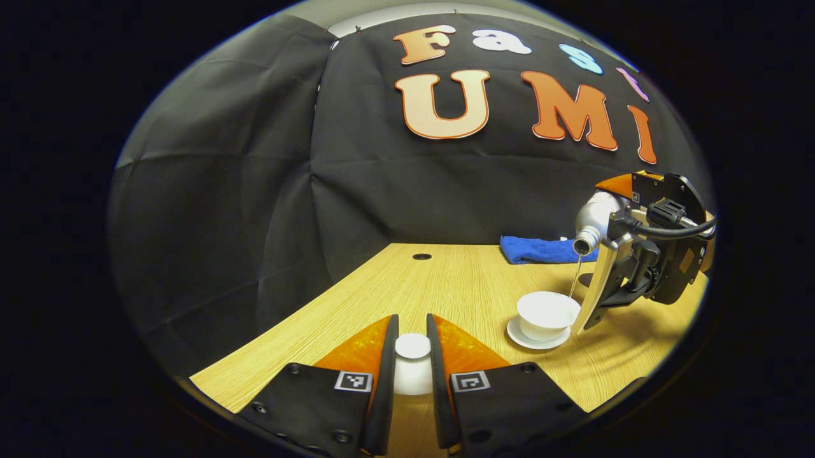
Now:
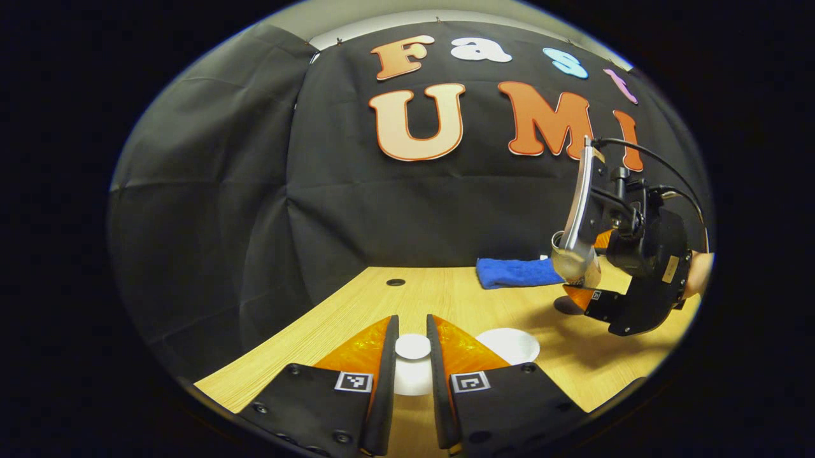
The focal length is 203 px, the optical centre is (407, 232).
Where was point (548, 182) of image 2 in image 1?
[569, 166]
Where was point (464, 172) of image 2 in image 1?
[490, 151]
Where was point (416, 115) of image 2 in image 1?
[442, 97]
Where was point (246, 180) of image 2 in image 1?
[271, 154]
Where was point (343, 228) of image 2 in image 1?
[368, 204]
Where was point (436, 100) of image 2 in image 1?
[462, 84]
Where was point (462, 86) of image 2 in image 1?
[487, 73]
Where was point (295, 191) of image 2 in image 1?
[319, 166]
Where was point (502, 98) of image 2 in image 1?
[525, 86]
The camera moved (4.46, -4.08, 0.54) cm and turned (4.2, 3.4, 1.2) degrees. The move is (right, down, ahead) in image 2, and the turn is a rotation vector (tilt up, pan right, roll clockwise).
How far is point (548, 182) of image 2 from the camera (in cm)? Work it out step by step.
Match in image 1: (569, 166)
Lens distortion: too large to triangulate
Depth by eye ≈ 51.2 cm
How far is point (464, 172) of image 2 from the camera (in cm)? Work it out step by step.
Match in image 1: (490, 151)
Lens distortion: too large to triangulate
Depth by eye ≈ 57.3 cm
